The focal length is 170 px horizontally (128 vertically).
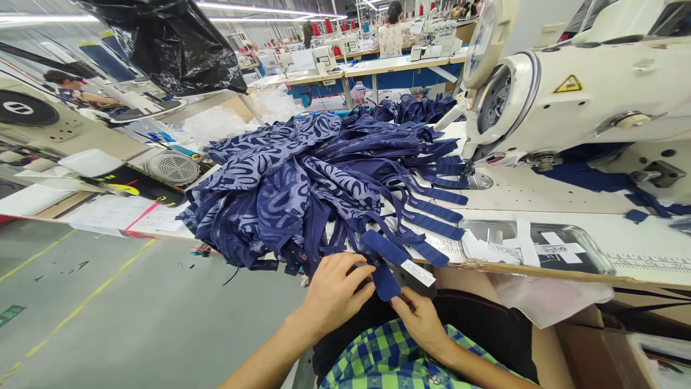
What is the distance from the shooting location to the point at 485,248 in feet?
0.837

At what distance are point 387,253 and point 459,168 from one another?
28.4cm

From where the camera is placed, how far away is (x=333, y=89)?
1535 mm

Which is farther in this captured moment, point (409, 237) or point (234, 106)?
point (234, 106)

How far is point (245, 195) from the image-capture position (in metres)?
0.313

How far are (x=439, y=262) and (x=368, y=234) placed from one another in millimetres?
114

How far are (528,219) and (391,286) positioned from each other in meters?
0.253

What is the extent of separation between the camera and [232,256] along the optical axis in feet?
0.932

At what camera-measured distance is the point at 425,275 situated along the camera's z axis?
9.39 inches

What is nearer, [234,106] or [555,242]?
[555,242]

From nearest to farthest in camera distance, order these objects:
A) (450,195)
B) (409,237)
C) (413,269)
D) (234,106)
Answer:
(413,269) < (409,237) < (450,195) < (234,106)

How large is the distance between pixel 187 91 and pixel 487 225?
645mm

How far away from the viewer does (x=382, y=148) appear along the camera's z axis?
1.143 feet

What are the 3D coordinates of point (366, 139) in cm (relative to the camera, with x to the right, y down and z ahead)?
(2.6, -14.8, 34.8)

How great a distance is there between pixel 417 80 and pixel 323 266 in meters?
1.929

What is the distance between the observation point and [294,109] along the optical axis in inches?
26.11

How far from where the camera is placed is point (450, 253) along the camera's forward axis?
25.9cm

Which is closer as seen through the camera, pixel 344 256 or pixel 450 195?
pixel 344 256

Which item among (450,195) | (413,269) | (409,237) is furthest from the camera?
(450,195)

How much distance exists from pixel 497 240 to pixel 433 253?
102 mm

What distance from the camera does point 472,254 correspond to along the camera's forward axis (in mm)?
253

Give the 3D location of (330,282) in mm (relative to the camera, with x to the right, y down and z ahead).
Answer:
(-30, 148, 218)

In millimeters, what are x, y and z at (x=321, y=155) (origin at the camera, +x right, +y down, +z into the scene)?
(-69, -109, 360)
